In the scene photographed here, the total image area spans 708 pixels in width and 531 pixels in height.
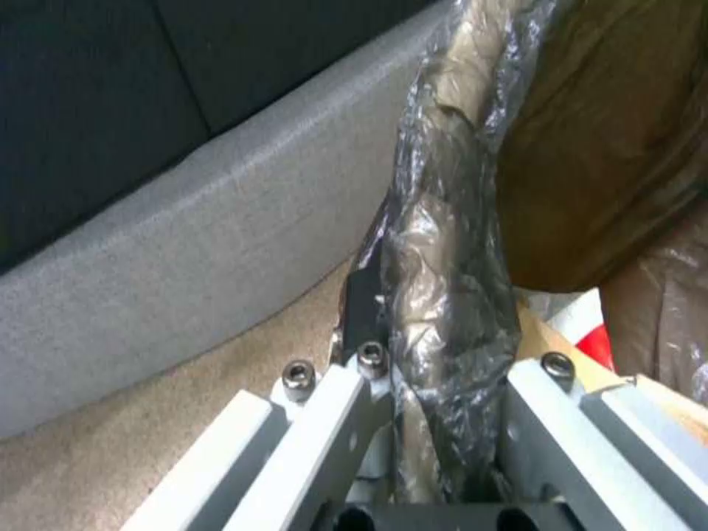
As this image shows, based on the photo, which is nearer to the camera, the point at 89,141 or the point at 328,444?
the point at 328,444

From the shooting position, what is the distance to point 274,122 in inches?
13.09

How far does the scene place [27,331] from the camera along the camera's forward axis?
32.8cm

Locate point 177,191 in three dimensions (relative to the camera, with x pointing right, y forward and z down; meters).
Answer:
(-0.154, 0.316, -0.051)

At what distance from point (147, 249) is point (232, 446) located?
0.977 ft

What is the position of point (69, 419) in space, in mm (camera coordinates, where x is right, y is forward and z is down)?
(-341, 429, 137)

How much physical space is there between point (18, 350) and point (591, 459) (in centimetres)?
45.4

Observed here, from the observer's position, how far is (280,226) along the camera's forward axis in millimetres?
376

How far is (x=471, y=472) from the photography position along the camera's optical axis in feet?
0.297

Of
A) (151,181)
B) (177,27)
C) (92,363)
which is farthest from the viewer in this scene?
(92,363)

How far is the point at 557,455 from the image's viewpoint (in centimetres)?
7.2

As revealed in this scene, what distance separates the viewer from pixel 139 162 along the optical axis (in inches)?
11.99

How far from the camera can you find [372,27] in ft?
1.151

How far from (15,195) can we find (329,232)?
0.897 ft

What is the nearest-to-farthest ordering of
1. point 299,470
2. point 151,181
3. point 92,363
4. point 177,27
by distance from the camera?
point 299,470, point 177,27, point 151,181, point 92,363

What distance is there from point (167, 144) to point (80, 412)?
0.297 meters

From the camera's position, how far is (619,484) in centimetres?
6.3

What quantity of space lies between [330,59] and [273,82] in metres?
0.059

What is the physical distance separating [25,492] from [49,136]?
0.326 meters

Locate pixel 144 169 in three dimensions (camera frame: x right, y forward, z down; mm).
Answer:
(-180, 310, -64)

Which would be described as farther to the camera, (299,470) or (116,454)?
(116,454)

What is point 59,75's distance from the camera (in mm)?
249

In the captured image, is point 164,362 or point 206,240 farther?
point 164,362
